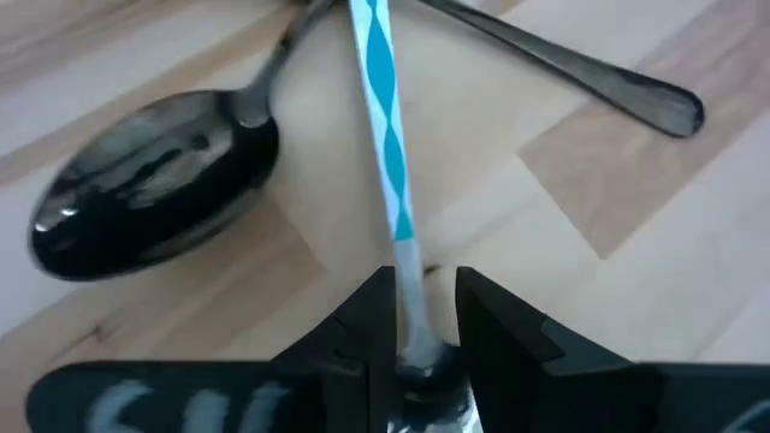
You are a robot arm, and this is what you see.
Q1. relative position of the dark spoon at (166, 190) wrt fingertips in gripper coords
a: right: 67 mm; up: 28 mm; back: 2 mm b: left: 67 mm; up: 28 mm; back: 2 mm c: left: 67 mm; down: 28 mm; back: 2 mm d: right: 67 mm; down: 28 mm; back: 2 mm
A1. b

